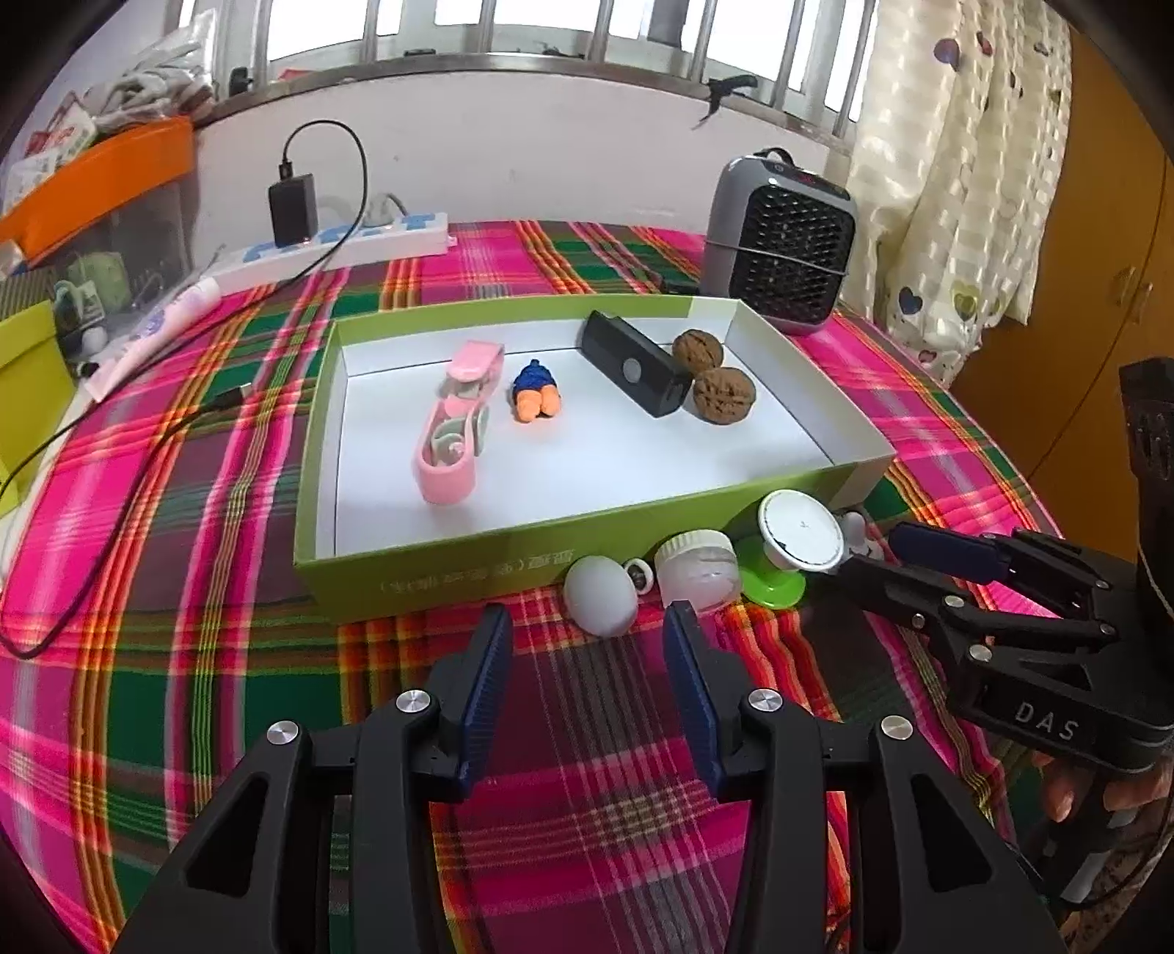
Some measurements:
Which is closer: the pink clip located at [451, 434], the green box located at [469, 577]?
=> green box
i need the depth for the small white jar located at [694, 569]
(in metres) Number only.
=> 0.134
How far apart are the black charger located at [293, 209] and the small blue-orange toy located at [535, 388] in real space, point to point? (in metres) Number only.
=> 0.330
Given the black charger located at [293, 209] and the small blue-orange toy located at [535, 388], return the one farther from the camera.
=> black charger
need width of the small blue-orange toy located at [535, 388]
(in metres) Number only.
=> 0.022
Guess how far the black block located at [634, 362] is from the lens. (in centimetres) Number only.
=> 21.4
